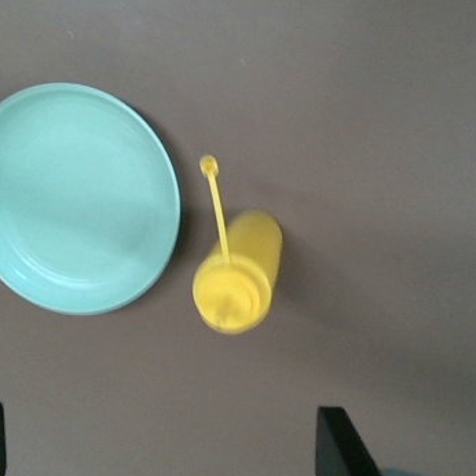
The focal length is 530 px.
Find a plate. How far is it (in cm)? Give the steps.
Location: (73, 204)
Opposite edges: (70, 84), (70, 312)
Size in the image = 312 - 84 = 228 px
Physical size ≈ 19.7 cm
Depth = focal length × physical size / size in the image = 530 × 19.7 / 228 = 45.8 cm
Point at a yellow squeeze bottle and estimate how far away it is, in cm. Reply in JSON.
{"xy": [234, 279], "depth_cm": 31.1}
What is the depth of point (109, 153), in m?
0.452
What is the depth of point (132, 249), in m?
0.466
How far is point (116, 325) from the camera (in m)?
0.494
